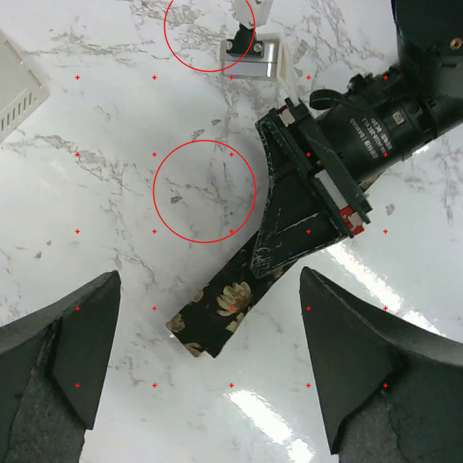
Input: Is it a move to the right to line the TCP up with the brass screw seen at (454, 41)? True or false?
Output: True
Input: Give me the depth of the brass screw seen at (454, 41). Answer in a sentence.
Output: That's 15.8 centimeters.
